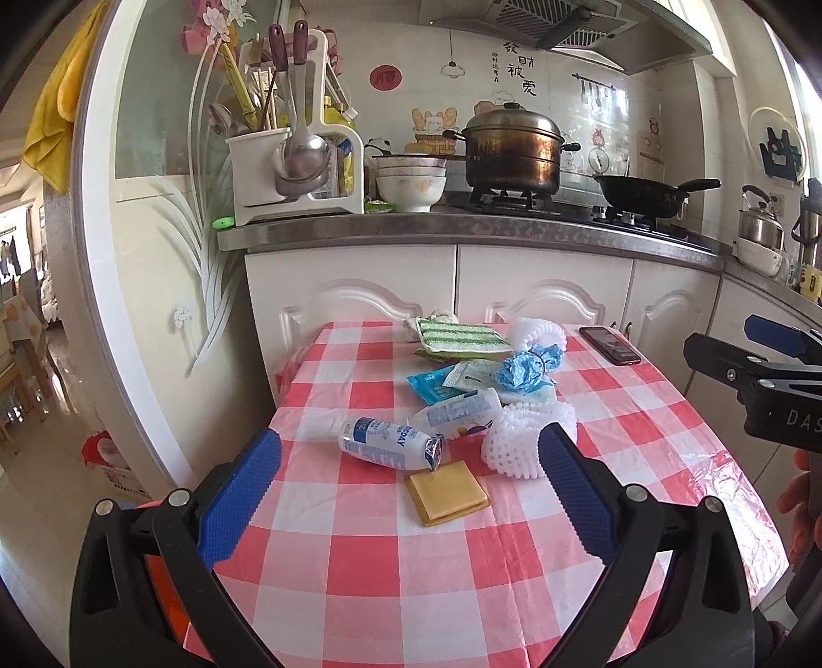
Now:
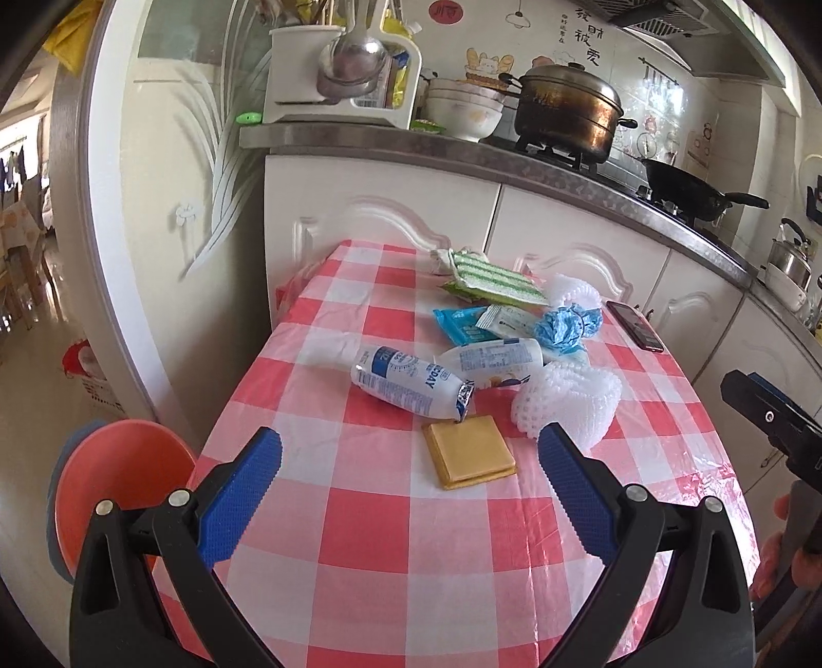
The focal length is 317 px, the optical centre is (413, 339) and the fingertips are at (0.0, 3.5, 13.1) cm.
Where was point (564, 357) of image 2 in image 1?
[528, 396]
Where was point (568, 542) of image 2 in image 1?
[547, 557]
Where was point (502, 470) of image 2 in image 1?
[475, 504]
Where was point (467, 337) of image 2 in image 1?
[438, 396]
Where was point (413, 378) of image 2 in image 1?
[387, 440]
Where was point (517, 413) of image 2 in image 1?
[486, 454]
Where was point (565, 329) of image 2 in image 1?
[523, 372]
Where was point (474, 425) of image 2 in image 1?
[448, 470]
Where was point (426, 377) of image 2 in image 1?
[397, 438]
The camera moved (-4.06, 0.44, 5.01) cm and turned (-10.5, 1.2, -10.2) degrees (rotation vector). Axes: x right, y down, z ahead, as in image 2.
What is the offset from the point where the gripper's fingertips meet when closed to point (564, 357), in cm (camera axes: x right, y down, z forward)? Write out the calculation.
In image 1: (528, 396)
Lens distortion: too large to triangulate
Depth by eye ~ 30.6 cm
Right of the camera ~ 15.9 cm
Down from the camera ~ 1.9 cm
From the fingertips = (right, down, depth) - fingertips = (15.9, 1.9, 30.6) - (0.0, 3.5, 13.1) = (15.9, -1.6, 17.5) cm
Is that point where the fingertips would close? no
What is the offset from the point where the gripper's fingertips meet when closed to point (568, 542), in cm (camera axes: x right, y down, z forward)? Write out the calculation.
In image 1: (547, 557)
Lens distortion: too large to triangulate
Depth by eye ~ 17.7 cm
Right of the camera ~ 11.5 cm
Down from the camera ~ 15.0 cm
From the fingertips = (right, down, depth) - fingertips = (11.5, 15.0, 17.7) - (0.0, 3.5, 13.1) = (11.5, 11.5, 4.6) cm
Is that point where the fingertips would close? no
